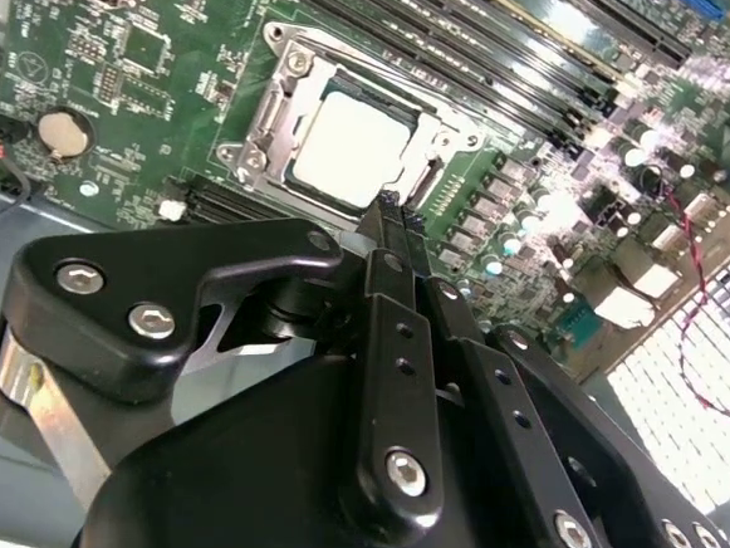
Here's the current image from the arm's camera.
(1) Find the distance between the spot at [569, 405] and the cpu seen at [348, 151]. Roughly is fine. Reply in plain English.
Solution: The segment joining the spot at [569, 405] and the cpu seen at [348, 151] has a length of 14 centimetres.
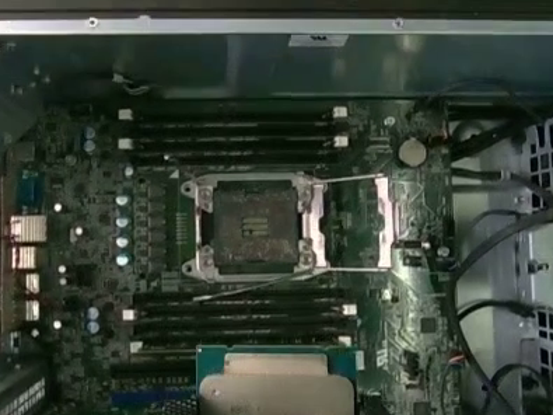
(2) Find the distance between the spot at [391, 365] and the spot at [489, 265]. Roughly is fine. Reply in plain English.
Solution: The segment joining the spot at [391, 365] and the spot at [489, 265] has a length of 11 centimetres.
